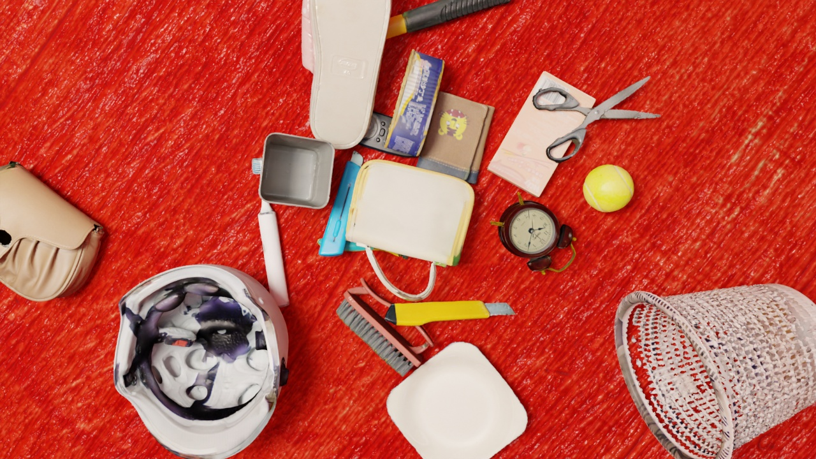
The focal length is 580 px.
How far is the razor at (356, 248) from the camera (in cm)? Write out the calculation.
Opposite edges: (316, 243), (397, 253)
Real size across the view ≈ 11.7 cm
Size in pixels = √((397 - 316)² + (253 - 243)²) = 82 px
Distance from the camera = focal length · real size / size in pixels = 580 · 11.7 / 82 = 82.8 cm
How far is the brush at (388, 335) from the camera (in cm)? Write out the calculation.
Opposite edges: (344, 294), (422, 362)
Real size across the view ≈ 14.8 cm
Size in pixels = √((422 - 344)² + (362 - 294)²) = 103 px
Distance from the camera = focal length · real size / size in pixels = 580 · 14.8 / 103 = 83.3 cm
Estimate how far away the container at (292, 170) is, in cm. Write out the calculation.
Opposite edges: (260, 166), (332, 174)
Real size across the view ≈ 9.8 cm
Size in pixels = √((332 - 260)² + (174 - 166)²) = 72 px
Distance from the camera = focal length · real size / size in pixels = 580 · 9.8 / 72 = 78.9 cm
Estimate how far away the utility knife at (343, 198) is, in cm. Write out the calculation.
Opposite edges: (360, 154), (324, 256)
Real size across the view ≈ 15.4 cm
Size in pixels = √((360 - 324)² + (256 - 154)²) = 108 px
Distance from the camera = focal length · real size / size in pixels = 580 · 15.4 / 108 = 82.7 cm
